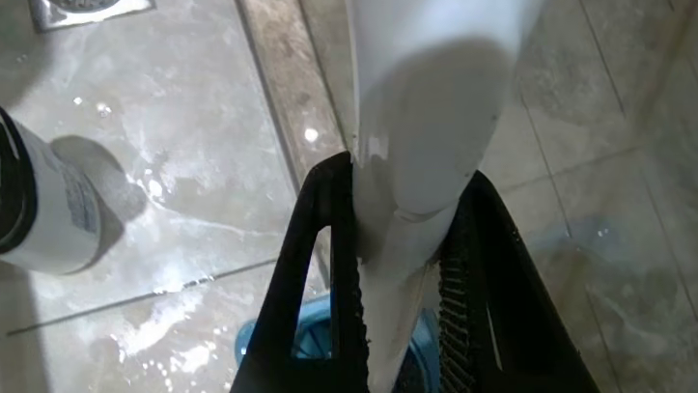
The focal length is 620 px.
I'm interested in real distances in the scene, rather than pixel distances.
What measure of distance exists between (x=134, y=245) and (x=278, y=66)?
18.0cm

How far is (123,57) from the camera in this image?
518 millimetres

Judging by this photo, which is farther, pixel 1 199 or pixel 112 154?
pixel 112 154

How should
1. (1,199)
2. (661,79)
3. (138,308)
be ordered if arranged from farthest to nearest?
(661,79) > (138,308) > (1,199)

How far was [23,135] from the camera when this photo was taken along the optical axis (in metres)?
0.37

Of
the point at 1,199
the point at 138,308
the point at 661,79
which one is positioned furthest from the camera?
the point at 661,79

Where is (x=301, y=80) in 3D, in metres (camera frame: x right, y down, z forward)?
(-0.037, -0.089, 0.481)

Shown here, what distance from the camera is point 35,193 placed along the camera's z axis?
0.35m

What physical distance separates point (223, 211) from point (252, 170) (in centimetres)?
4.1

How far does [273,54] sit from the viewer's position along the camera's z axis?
482 millimetres

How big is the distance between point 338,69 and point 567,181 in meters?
0.21

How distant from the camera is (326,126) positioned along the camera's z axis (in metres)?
0.48

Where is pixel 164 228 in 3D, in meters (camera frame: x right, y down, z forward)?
(-0.147, 0.025, 0.492)

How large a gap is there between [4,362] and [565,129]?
0.48 meters

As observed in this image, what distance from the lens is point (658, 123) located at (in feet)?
1.79

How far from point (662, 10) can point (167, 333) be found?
1.685 ft

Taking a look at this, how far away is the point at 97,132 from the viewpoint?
50.3cm

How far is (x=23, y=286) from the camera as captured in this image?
47.1 centimetres

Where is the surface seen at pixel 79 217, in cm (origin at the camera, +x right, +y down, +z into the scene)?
(-18.7, 1.4, 42.7)

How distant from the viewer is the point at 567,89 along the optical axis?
21.43 inches

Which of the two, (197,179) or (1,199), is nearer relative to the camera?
(1,199)

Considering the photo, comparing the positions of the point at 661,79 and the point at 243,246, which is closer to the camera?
the point at 243,246

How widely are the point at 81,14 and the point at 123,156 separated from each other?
5.18 inches
